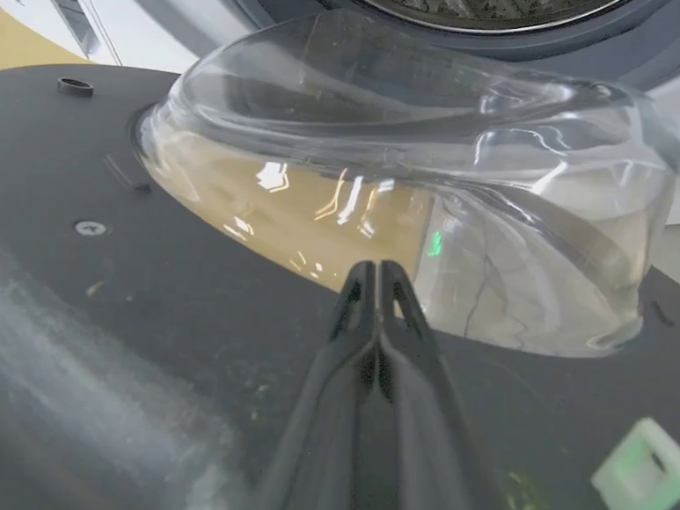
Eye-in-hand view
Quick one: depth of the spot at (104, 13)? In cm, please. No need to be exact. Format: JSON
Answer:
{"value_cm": 36}
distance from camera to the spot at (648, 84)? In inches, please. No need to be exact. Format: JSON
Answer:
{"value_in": 11}
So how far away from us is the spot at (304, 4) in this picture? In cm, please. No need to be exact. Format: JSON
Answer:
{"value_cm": 37}
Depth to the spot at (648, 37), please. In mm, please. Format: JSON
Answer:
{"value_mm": 264}
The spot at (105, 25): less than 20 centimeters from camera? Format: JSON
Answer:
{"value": false}
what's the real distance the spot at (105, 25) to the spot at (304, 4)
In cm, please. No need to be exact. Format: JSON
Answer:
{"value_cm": 17}
